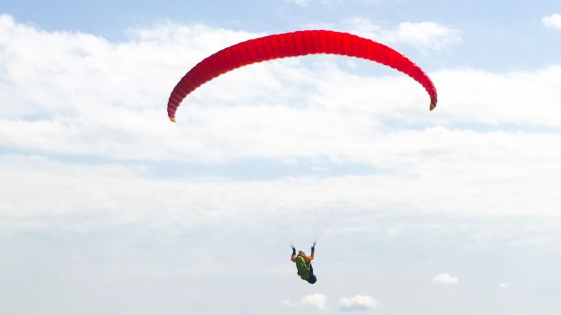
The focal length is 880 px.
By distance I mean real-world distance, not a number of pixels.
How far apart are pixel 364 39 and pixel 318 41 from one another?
2.08 metres

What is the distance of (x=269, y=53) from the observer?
39344mm

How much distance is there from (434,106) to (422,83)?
1225mm

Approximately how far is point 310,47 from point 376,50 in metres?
3.00

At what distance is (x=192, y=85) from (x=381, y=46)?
9.00 meters

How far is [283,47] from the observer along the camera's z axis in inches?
1539

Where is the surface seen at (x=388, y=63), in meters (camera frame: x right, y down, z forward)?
(4.94, -4.31, 40.03)

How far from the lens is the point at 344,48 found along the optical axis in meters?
39.2

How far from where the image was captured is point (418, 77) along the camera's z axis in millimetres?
39969

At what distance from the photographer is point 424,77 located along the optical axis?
39719mm

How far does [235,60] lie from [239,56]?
0.32 metres

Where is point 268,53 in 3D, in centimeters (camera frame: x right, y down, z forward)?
(-55, -466, 3934)

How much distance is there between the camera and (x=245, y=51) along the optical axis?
39.4m

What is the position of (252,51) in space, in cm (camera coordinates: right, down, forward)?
(-125, -478, 3934)

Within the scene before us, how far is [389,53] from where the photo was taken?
39531 mm

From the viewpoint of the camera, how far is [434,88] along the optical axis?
3978cm
